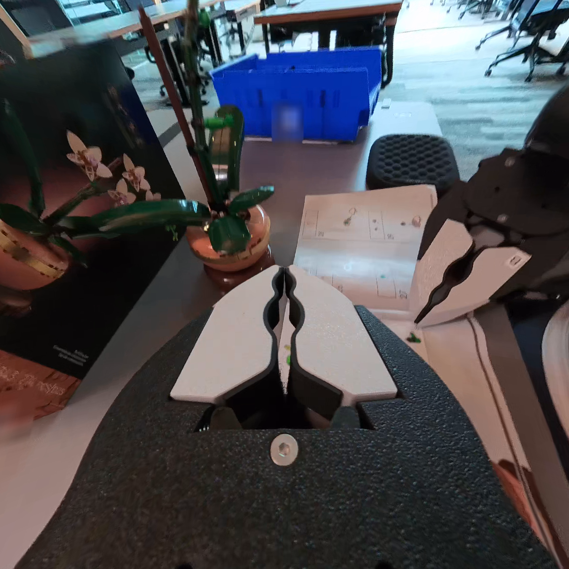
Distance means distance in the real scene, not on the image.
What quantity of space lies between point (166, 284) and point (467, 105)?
3.101 m

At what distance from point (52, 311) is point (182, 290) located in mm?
109

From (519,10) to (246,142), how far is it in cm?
386.8

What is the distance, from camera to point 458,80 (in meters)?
2.588

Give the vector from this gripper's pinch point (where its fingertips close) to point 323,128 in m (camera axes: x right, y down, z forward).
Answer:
(0.073, -0.281, 0.300)

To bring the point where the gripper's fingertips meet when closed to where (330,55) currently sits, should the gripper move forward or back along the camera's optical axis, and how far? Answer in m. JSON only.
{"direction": "forward", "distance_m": 0.369}

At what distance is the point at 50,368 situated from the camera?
192 millimetres

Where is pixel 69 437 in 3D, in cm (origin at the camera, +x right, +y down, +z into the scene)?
(-17.2, 12.3, 19.1)

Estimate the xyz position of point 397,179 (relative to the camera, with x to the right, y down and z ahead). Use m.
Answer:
(0.160, -0.149, 0.338)

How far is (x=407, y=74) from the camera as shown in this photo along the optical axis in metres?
2.849

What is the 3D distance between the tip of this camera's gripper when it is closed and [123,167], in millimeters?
206

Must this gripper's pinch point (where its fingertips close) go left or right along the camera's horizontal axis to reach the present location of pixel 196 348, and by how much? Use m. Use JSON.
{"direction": "left", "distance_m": 0.029}

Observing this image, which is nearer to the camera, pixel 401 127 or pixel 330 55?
pixel 401 127

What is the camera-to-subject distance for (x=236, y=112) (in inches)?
8.63

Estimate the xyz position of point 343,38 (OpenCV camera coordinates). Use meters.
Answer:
(0.371, -1.543, 1.500)

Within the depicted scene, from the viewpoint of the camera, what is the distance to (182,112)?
0.535 ft

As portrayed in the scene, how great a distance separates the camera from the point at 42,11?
6.385ft

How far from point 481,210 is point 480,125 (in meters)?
2.573

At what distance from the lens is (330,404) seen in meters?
0.068

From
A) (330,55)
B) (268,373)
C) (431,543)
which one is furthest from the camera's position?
(330,55)

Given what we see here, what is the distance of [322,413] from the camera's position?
0.239 feet

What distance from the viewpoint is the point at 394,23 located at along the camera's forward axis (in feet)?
4.040

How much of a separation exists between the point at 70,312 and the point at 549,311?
0.486 meters

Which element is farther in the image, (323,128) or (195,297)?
(323,128)

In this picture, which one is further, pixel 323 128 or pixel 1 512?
pixel 323 128

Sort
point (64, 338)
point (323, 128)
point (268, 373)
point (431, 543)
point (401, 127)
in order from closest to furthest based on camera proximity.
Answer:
point (431, 543)
point (268, 373)
point (64, 338)
point (323, 128)
point (401, 127)

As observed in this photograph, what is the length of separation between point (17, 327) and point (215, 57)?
14.893ft
